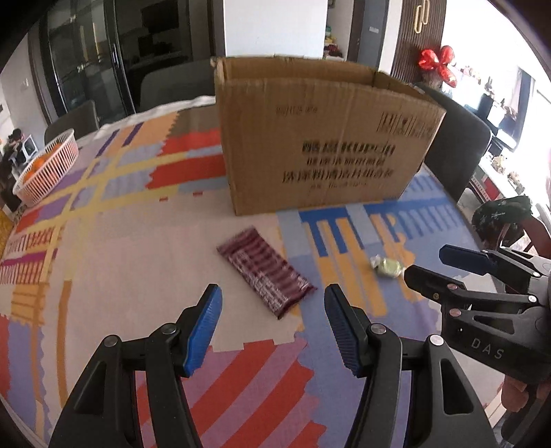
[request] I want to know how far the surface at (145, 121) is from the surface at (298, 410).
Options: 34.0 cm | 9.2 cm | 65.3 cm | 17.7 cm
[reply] 65.3 cm
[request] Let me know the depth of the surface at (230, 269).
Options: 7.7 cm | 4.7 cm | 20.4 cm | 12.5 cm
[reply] 20.4 cm
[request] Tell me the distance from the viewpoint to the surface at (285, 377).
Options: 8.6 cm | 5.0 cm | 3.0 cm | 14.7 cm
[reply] 14.7 cm
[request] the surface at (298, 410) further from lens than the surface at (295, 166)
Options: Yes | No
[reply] No
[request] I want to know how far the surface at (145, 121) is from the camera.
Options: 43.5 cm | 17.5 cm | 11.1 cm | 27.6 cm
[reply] 43.5 cm
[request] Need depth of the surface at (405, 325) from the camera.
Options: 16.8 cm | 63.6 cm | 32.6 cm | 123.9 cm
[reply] 16.8 cm
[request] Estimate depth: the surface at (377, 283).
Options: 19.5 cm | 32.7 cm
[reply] 19.5 cm
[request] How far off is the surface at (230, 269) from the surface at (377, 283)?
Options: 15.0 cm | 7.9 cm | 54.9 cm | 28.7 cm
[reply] 15.0 cm
